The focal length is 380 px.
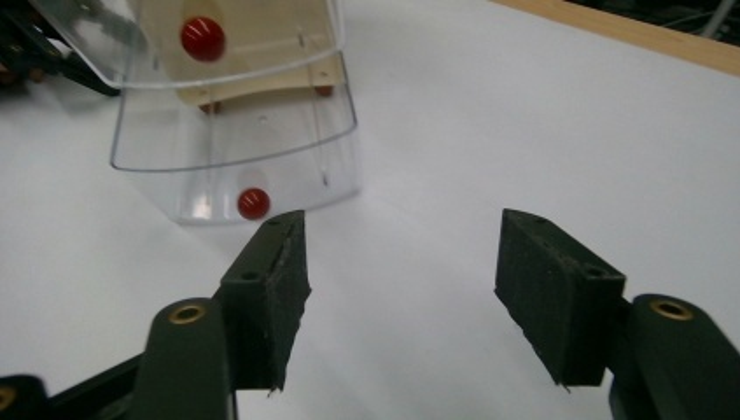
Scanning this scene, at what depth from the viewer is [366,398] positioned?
0.166m

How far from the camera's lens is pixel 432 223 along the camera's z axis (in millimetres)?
223

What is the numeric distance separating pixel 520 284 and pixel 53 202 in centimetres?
30.0

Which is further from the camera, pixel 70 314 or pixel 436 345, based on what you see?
pixel 70 314

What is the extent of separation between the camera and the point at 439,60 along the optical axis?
340 millimetres

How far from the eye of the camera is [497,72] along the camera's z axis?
0.322 meters

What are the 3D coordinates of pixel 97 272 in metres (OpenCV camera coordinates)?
(-0.156, 0.036, 0.216)

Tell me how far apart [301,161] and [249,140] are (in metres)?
0.108

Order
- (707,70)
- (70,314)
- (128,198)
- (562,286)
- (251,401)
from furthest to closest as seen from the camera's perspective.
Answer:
(707,70) > (128,198) > (70,314) > (251,401) > (562,286)

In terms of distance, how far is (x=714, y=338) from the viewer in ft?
0.193

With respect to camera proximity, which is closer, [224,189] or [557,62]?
[224,189]

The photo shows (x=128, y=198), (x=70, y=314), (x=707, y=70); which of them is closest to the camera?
(x=70, y=314)

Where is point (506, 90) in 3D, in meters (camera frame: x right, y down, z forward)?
(0.110, -0.097, 0.305)

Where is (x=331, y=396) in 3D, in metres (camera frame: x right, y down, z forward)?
(-0.017, 0.082, 0.167)

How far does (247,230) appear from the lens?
0.751ft

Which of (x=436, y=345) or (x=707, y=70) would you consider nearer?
(x=436, y=345)

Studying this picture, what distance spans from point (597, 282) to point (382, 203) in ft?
0.564

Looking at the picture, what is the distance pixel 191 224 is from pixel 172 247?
1.8 centimetres

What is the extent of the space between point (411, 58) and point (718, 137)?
234 mm

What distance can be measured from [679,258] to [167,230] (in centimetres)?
29.1

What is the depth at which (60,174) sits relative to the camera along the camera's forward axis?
0.272 meters

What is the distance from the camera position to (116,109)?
1.056 ft

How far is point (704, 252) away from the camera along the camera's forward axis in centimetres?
20.0
